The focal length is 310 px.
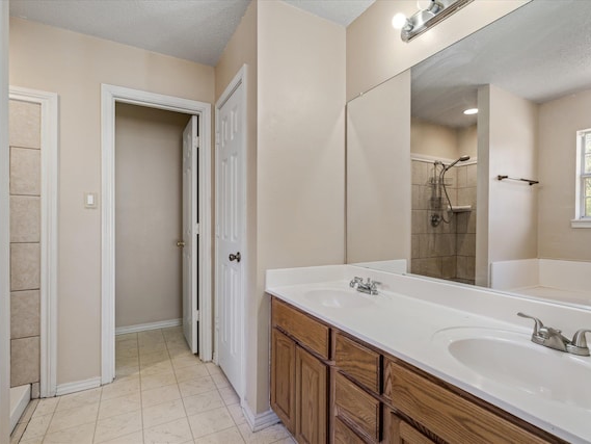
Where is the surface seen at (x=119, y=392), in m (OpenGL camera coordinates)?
(-1.18, -1.15, -2.16)

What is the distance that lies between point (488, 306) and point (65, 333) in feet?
8.39

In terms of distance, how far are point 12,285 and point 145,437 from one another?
1287 millimetres

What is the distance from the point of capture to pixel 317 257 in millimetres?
1916

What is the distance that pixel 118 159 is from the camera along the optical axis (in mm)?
3160

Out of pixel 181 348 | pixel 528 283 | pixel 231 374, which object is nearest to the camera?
pixel 528 283

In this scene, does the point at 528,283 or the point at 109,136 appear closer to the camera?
the point at 528,283

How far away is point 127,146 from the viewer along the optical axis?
319 centimetres

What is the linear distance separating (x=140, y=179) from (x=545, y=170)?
332cm

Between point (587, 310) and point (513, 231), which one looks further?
point (513, 231)

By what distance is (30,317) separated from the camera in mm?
2094

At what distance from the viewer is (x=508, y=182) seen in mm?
1189

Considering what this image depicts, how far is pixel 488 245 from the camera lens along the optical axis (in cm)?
127

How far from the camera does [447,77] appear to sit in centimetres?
143

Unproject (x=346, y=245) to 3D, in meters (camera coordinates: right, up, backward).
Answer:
(0.34, -0.16, -2.01)

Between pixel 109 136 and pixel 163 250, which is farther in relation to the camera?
pixel 163 250

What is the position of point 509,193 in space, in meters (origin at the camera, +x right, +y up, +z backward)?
(0.85, 0.11, -1.19)

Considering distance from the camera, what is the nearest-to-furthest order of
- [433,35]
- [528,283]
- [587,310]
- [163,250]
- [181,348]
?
[587,310]
[528,283]
[433,35]
[181,348]
[163,250]

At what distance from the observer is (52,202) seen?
2.11 meters

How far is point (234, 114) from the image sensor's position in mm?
2137

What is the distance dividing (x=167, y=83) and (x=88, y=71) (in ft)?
1.66

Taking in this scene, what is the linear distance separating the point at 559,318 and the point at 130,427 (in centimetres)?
213

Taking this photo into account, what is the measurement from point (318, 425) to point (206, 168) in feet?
6.49
